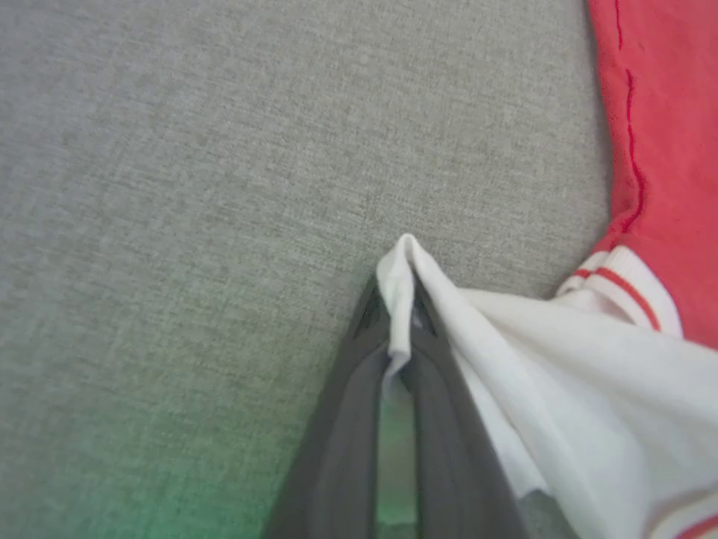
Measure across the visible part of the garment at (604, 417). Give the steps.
Real size ≈ 4.8 cm
Edge pixels: (565, 513), (641, 328)
Size in pixels = sqrt((641 - 565)^2 + (513 - 328)^2) = 200 px
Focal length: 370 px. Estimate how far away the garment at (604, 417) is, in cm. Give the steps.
Depth = focal length * real size / size in pixels = 370 * 4.8 / 200 = 8.9 cm
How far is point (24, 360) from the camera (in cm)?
7.8
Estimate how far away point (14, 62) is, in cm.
9.9
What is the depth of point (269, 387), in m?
0.08
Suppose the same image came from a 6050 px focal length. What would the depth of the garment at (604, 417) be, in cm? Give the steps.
Depth = focal length * real size / size in pixels = 6050 * 4.8 / 200 = 145.2 cm
